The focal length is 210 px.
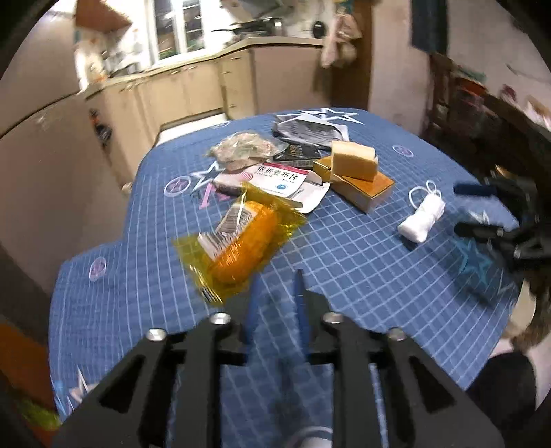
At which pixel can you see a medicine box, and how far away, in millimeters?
(272,177), 237 millimeters

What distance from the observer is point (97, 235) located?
19.29 inches

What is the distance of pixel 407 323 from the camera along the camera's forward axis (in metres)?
0.130

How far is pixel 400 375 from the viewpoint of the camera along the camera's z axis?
0.045 meters

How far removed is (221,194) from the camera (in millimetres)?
249

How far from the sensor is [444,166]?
29.6cm

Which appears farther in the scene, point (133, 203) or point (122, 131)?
point (122, 131)

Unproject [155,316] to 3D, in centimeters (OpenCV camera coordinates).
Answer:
(-10.1, 7.2, 14.3)

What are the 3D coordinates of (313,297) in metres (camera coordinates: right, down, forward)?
(0.017, 0.032, 0.094)

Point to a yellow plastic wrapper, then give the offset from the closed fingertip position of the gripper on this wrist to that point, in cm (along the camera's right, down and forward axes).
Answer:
[240,241], offset (-2.6, -2.6, 1.8)

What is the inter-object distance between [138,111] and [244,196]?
5.860 feet

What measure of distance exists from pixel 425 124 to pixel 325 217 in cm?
167.9

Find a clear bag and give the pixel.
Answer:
(244,150)

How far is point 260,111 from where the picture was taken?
3.604 feet

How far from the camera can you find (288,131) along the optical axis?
0.321 metres

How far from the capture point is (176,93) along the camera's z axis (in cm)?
192.4

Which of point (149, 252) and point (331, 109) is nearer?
point (149, 252)

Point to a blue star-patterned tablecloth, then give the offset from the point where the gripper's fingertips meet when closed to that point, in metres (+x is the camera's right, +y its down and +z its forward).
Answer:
(361, 276), offset (0.070, 0.005, 0.034)

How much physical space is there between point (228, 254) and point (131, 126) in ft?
4.981

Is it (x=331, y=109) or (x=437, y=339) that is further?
(x=331, y=109)

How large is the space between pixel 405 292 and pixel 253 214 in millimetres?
142
